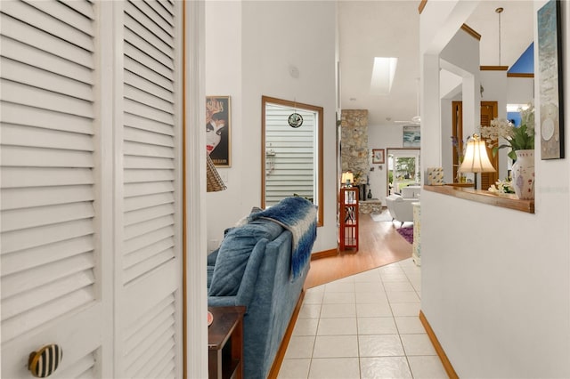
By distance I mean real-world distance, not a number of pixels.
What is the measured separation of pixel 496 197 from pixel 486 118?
4.88 meters

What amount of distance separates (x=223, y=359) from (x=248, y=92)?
325 centimetres

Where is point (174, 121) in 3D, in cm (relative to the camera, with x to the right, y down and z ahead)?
(-30, -18, 97)

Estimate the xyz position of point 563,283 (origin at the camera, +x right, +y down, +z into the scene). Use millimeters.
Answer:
(799, 270, 1044)

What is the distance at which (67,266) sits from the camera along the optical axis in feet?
1.93

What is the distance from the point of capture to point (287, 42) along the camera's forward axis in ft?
15.5

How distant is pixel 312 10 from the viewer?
5.02 m

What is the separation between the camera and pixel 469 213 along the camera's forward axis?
191cm

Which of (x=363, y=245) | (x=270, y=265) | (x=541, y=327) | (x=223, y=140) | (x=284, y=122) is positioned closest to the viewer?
(x=541, y=327)

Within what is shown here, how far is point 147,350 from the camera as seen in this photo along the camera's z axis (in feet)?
2.73

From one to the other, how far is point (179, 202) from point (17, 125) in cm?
52

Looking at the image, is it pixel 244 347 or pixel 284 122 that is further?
pixel 284 122

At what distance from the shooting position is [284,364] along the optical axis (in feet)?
8.04

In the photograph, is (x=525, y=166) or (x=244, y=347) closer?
(x=525, y=166)

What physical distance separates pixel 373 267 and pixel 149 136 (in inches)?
176

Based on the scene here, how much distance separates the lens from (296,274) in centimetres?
244

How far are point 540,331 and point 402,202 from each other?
24.7 ft

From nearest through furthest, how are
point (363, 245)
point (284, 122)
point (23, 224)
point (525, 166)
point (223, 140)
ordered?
point (23, 224)
point (525, 166)
point (223, 140)
point (284, 122)
point (363, 245)

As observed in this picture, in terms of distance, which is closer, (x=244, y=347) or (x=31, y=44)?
(x=31, y=44)

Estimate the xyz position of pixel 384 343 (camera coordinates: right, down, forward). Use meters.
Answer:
(0.74, 1.16, 2.72)

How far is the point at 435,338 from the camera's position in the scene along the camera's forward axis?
2.61m

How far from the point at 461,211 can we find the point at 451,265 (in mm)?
404

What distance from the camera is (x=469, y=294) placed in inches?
74.9
